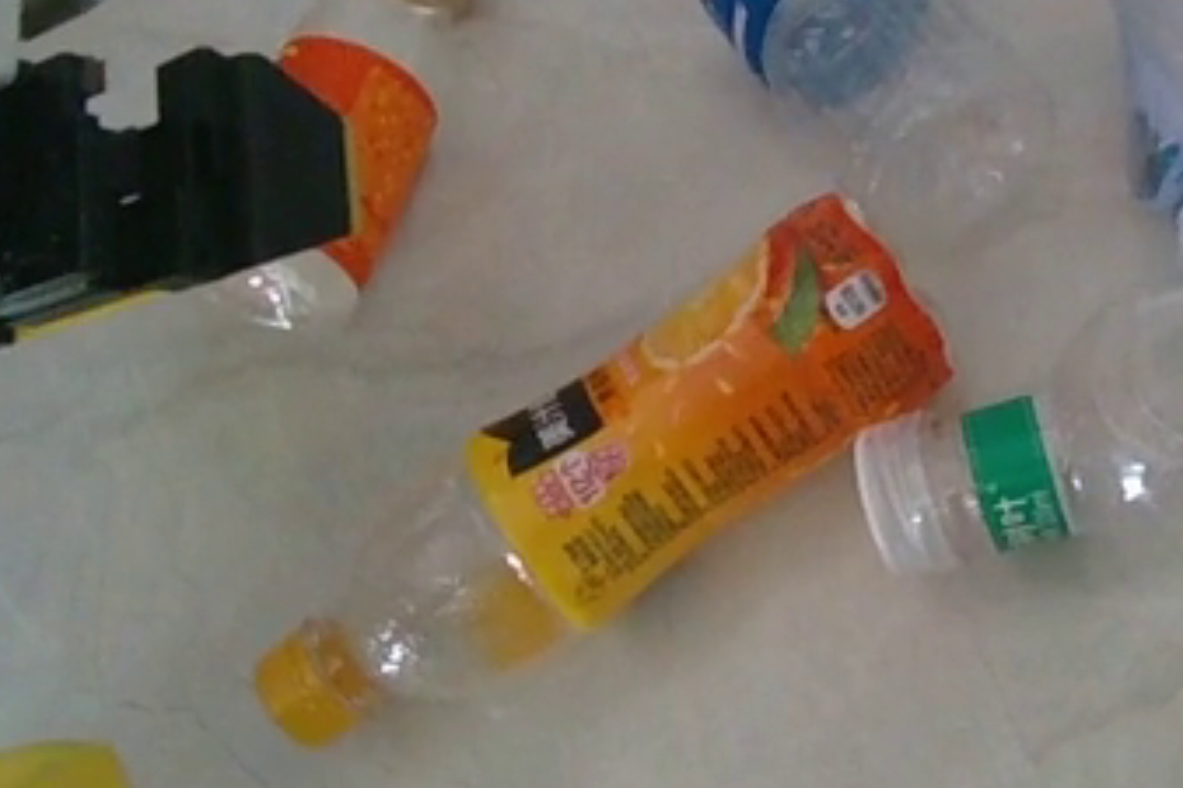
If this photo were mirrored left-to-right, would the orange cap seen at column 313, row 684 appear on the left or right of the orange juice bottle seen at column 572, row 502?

right

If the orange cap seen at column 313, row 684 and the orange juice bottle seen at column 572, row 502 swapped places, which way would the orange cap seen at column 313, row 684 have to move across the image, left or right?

right

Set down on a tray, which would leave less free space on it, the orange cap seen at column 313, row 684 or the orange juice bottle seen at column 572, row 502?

the orange juice bottle

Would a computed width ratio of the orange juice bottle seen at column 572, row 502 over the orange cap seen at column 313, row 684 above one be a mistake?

no

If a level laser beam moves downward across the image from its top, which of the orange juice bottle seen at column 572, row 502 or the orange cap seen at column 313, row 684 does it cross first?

the orange juice bottle

